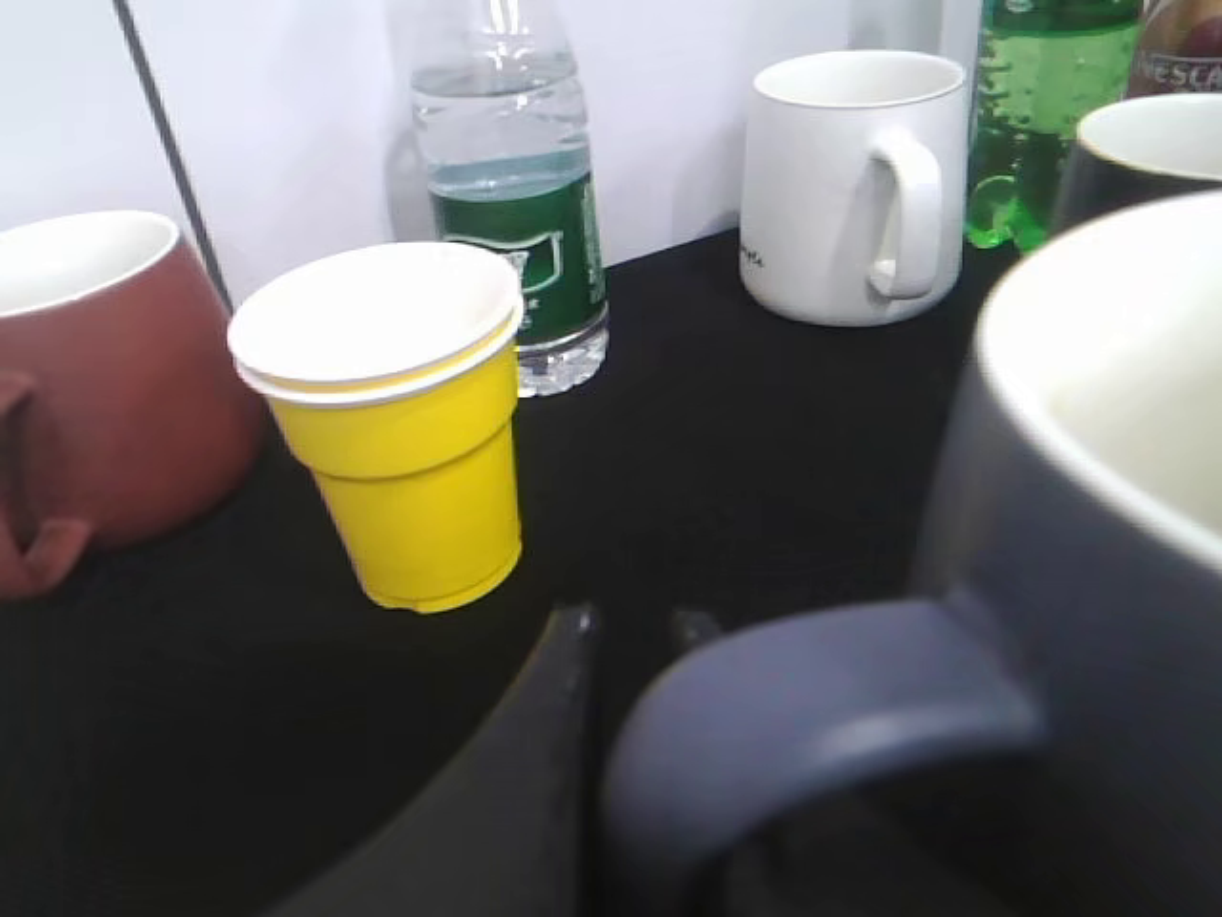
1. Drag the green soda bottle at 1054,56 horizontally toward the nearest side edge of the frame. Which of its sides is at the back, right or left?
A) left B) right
A
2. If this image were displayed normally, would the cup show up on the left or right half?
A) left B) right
B
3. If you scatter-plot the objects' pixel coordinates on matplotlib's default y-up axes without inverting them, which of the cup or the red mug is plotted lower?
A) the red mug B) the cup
B
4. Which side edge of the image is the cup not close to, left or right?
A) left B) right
A
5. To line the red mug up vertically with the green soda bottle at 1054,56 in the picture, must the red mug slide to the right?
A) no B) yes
B
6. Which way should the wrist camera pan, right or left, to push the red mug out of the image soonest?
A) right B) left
A
